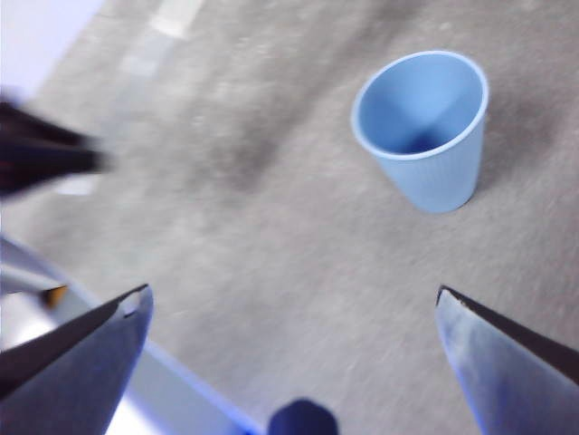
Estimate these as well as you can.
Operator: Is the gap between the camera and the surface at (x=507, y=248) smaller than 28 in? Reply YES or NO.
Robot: YES
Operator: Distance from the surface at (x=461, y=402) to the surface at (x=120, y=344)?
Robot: It comes to 10.0 in.
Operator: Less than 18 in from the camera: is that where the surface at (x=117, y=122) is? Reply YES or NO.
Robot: NO
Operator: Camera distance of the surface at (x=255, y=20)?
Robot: Looks like 21.9 in.
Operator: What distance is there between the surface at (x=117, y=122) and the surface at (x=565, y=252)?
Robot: Best guess: 22.5 in.
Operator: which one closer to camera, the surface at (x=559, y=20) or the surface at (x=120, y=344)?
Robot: The surface at (x=120, y=344), by the look of it.
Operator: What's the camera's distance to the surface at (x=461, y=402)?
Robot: 10.8 in.
